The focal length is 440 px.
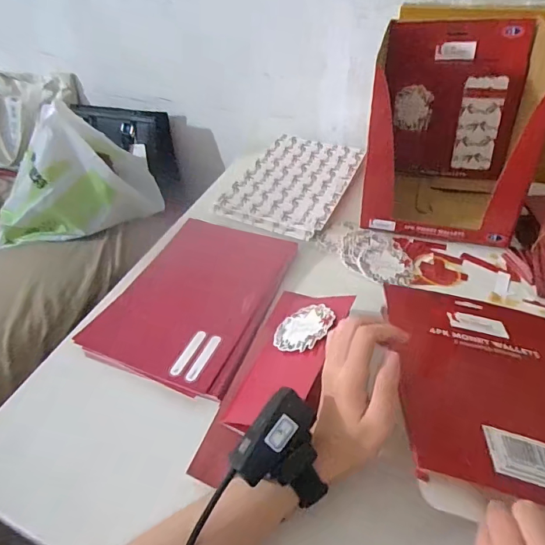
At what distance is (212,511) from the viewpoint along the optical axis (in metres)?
0.324

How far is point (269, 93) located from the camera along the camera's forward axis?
2.852 feet

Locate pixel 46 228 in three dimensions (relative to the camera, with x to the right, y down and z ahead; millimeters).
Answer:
(-447, -88, 850)

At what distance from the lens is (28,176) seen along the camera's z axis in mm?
796

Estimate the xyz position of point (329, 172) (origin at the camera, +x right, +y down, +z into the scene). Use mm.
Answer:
(98, -176, 762)

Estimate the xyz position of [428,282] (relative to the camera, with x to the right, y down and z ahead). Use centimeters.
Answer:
(20.1, 1.0, 58.5)

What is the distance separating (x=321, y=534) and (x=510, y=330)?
295 millimetres

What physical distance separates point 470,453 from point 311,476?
0.128 meters

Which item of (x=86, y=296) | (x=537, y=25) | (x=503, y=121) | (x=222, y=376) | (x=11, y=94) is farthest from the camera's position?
(x=11, y=94)

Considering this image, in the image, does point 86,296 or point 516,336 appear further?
point 86,296

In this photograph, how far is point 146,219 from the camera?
3.076 ft

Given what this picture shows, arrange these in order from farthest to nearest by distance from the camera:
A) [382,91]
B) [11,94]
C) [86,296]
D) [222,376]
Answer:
[11,94] > [86,296] > [382,91] > [222,376]

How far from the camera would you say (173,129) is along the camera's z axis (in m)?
0.978

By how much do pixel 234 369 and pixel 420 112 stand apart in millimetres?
509

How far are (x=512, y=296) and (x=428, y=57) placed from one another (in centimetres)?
38.0

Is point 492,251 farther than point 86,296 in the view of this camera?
No

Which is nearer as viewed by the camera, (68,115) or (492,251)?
(492,251)

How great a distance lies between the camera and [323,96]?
838mm

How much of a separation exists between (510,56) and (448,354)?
0.469m

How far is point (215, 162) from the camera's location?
39.82 inches

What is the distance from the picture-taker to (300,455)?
337mm

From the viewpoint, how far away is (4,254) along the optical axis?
2.805 feet

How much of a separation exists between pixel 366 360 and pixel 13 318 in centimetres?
60.1
